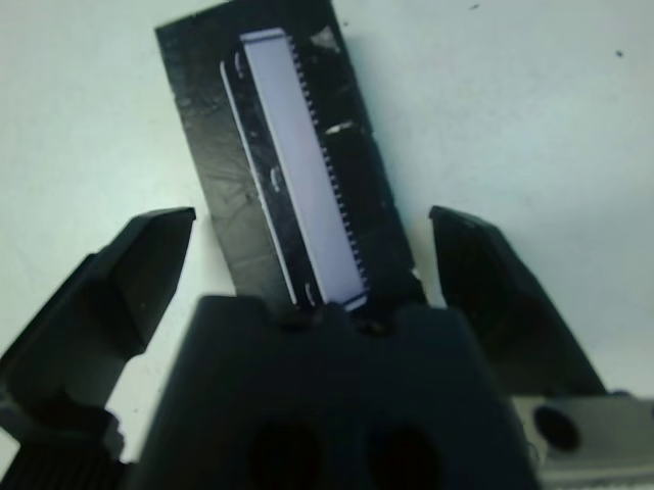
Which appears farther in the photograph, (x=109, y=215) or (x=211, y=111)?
(x=109, y=215)

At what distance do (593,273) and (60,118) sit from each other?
0.228 m

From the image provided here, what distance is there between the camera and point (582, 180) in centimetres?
11.4

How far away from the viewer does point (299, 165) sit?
0.098 metres

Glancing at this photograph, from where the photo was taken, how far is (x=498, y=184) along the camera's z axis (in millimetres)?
116

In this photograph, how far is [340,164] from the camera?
98mm

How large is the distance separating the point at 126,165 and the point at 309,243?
89 millimetres

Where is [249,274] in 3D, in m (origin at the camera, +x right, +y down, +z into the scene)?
(-0.021, 0.009, 0.101)

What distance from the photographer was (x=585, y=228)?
0.379 ft

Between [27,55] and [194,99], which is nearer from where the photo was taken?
[194,99]

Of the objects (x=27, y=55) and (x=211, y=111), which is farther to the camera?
(x=27, y=55)

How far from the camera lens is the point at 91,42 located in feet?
0.409

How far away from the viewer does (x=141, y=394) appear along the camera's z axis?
0.132 m

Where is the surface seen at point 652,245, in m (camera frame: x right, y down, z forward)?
(0.135, -0.001, 0.114)

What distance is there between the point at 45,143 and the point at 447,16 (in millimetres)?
172

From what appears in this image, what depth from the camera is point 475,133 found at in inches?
4.53

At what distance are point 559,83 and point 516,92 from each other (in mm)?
17

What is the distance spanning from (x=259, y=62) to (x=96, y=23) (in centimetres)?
8.6

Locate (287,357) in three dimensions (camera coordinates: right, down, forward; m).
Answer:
(-0.004, 0.018, 0.048)

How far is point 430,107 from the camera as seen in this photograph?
0.115 meters

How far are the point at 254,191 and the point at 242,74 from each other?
38 mm
